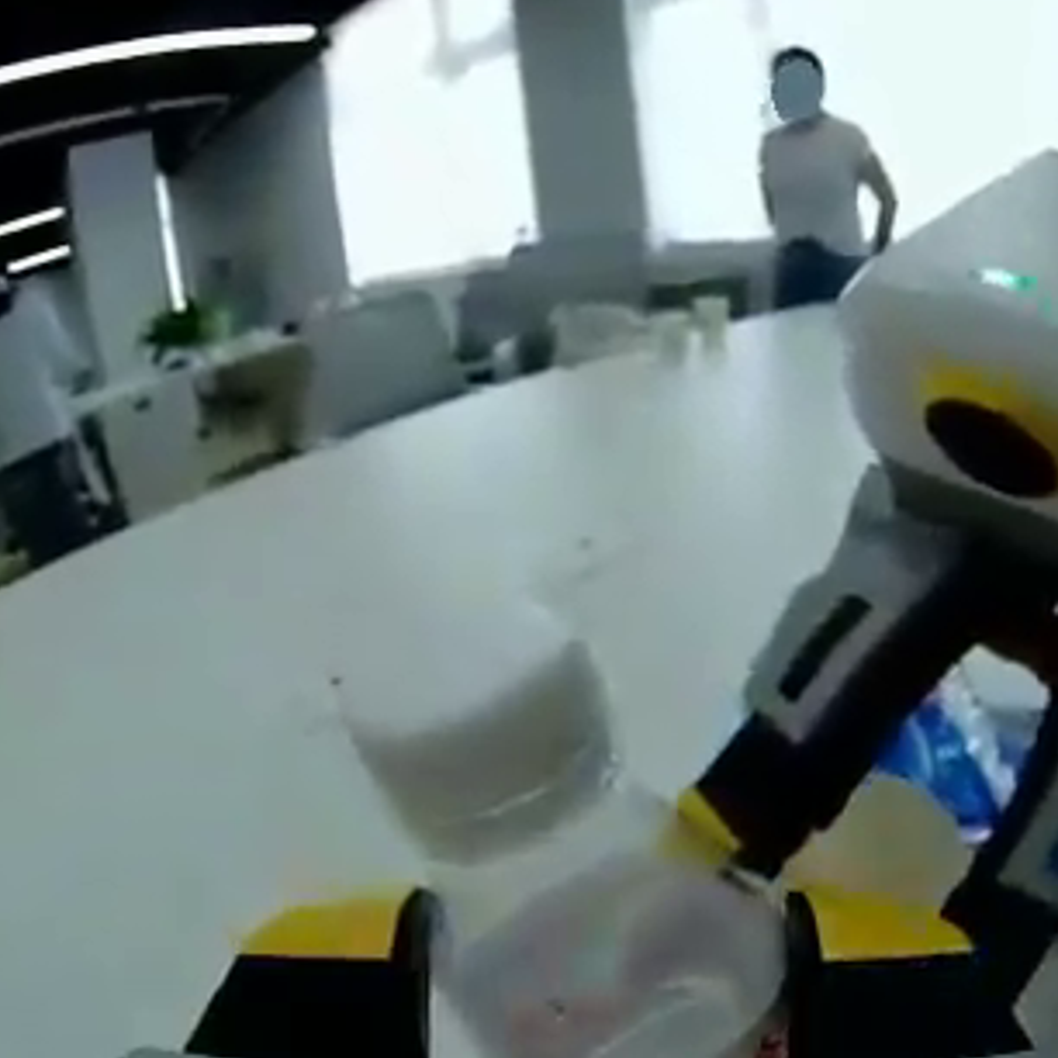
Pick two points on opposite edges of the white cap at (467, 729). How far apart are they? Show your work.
Physical size ≈ 3.2 cm
Edges: (378, 781), (588, 661)
Size in the image = sqrt((588 - 378)^2 + (781 - 661)^2) = 242 px
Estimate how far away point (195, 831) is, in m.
0.327
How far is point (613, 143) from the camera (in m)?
2.573
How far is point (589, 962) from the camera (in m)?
0.090
